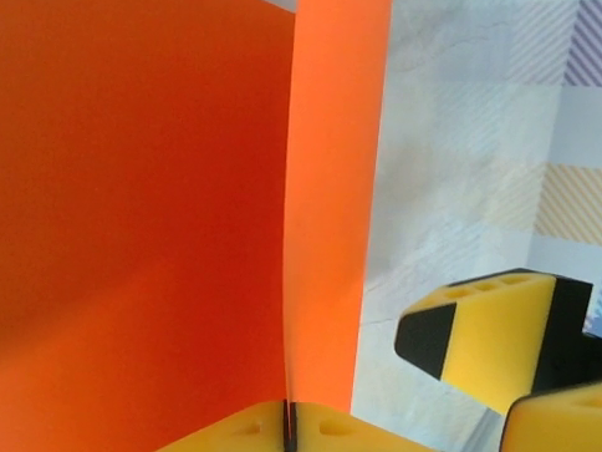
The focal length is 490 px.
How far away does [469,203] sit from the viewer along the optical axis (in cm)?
33.0

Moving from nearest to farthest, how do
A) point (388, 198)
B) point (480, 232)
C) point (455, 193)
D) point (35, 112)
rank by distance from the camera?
point (35, 112), point (388, 198), point (455, 193), point (480, 232)

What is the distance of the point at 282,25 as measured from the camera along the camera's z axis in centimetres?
14.2

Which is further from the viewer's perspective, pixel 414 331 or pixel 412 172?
pixel 412 172

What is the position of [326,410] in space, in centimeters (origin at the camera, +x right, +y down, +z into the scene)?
(0.4, 3.2, 8.4)

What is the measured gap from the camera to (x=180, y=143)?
12.0 centimetres

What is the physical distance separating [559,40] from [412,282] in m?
0.32

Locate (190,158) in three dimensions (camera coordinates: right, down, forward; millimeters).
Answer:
(-28, -17, 124)

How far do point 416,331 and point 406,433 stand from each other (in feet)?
0.62

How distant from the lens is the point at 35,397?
3.98 inches

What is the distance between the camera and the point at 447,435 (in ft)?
1.41

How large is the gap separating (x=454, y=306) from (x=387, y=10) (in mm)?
117

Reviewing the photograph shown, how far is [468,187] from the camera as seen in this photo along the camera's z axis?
32.0 cm

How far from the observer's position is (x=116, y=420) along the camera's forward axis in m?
0.12

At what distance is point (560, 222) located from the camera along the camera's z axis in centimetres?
57.8

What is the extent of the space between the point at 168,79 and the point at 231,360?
3.46 inches

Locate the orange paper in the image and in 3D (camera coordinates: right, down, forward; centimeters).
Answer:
(133,230), at (-3.9, 0.1, 11.4)

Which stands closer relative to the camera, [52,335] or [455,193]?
[52,335]
